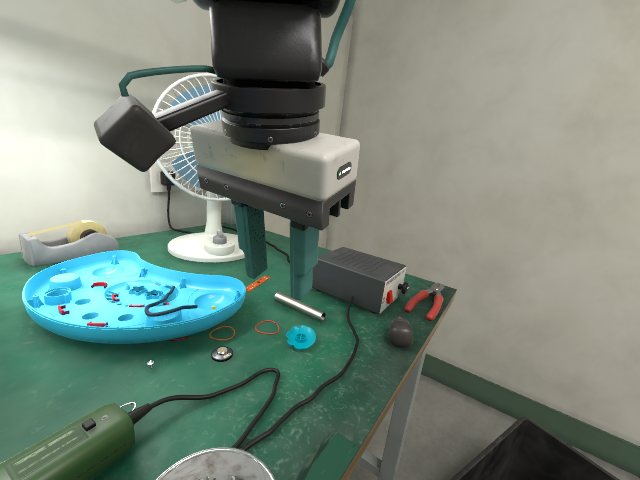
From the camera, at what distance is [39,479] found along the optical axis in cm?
20.0

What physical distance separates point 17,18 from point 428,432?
167.5cm

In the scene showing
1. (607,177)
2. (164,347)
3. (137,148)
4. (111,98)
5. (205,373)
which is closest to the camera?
(137,148)

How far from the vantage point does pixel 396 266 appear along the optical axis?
0.584 m

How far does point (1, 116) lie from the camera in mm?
575

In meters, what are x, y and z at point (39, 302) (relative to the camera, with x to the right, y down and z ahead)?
(-0.390, 0.087, 0.416)

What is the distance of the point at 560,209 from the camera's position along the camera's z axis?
1110 millimetres

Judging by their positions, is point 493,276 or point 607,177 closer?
point 607,177

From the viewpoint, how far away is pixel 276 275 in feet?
2.138

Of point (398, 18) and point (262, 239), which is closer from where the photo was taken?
point (262, 239)

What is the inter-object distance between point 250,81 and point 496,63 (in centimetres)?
134.9

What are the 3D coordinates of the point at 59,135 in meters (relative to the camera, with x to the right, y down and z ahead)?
(-0.568, -0.228, 0.652)

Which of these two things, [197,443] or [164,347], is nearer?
[197,443]

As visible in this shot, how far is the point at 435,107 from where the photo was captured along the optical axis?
128.7cm

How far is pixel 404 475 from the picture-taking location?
101.8cm

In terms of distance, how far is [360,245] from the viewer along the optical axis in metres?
1.604

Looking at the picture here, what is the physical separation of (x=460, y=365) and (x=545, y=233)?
702 mm

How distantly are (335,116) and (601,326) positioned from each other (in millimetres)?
1397

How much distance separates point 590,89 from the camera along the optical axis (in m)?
1.012

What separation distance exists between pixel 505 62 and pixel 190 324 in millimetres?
1381

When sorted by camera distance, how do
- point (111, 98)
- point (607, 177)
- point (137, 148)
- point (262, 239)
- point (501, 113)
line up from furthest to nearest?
1. point (501, 113)
2. point (607, 177)
3. point (111, 98)
4. point (262, 239)
5. point (137, 148)

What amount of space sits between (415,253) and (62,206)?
51.33 inches

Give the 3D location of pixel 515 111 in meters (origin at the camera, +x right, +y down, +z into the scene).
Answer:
(0.742, -0.488, 1.136)
